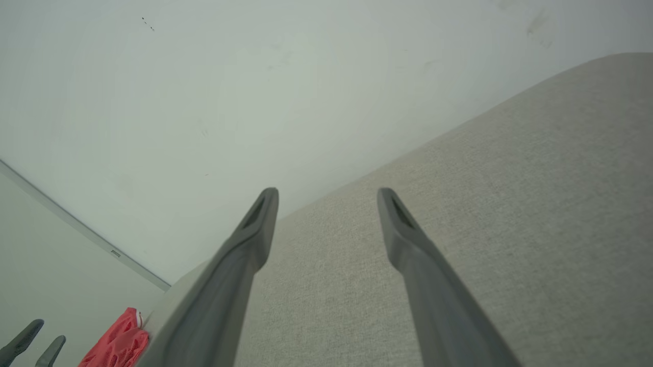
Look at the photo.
Prompt: Relative to the camera, is the garment seen at (118, 342) farther off than the point at (479, 284)? Write 1 for yes and 0 for no.
Response: 1

Prompt: How far away from the viewer does the point at (327, 211) sit? In cm, please. A rough figure will do.
Response: 44 cm

Prompt: What distance separates the point at (586, 273) from the camera? In cm, please. A rough figure will do.
Response: 16 cm

Prompt: Is the point at (103, 345) less than 40 cm out from the lens? Write 1 for yes and 0 for no.
Response: 0

Prompt: Estimate depth: the point at (100, 22). In cm, please. A rough figure will do.
Response: 56 cm

Prompt: How far away from the viewer does the point at (109, 314) sit? In cm, please. A rough figure will do.
Response: 85 cm

Prompt: Depth estimate for the point at (114, 205), please. In cm, please. A rough figure will do.
Response: 85 cm

